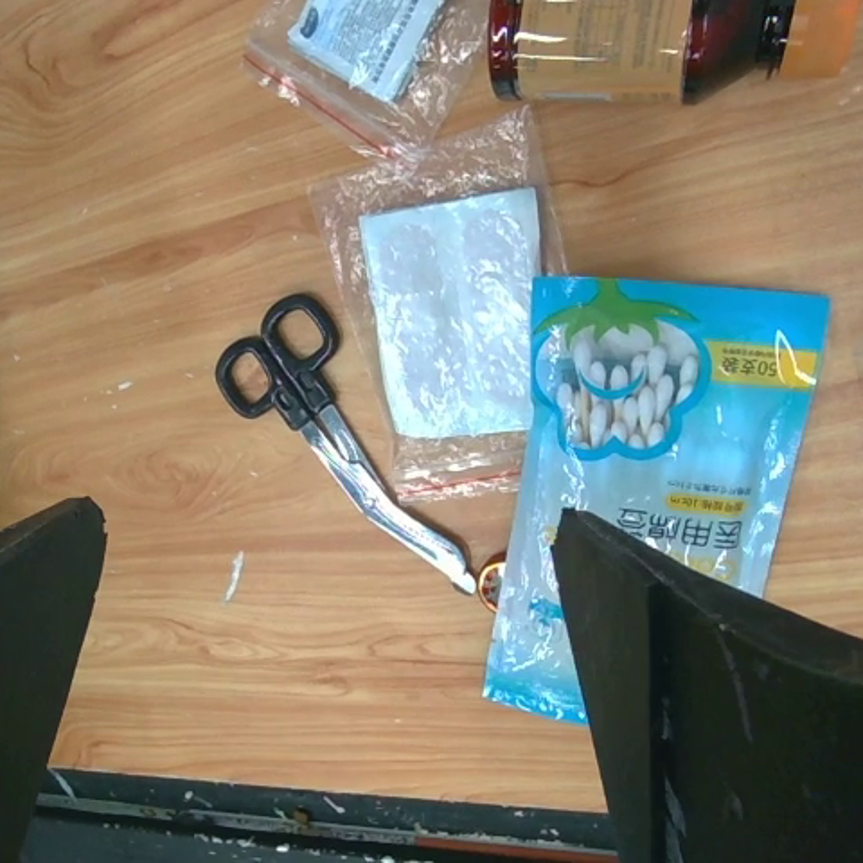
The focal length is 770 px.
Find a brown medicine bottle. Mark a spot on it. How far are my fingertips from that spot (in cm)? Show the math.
Where the fingertips would meet: at (324, 520), depth: about 14.9 cm
Brown medicine bottle: at (578, 49), depth: about 22.5 cm
Ahead = object depth - fingertip depth = 22.5 - 14.9 = 7.6 cm
Right of the fingertips: about 7.1 cm
Down from the fingertips: about -12.9 cm
Total distance = sqrt(ahead^2 + right^2 + down^2) = sqrt(7.6^2 + 7.1^2 + (-12.9)^2) = 16.6 cm
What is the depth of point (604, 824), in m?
0.323
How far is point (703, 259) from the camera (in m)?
0.260
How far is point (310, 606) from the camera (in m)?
0.354
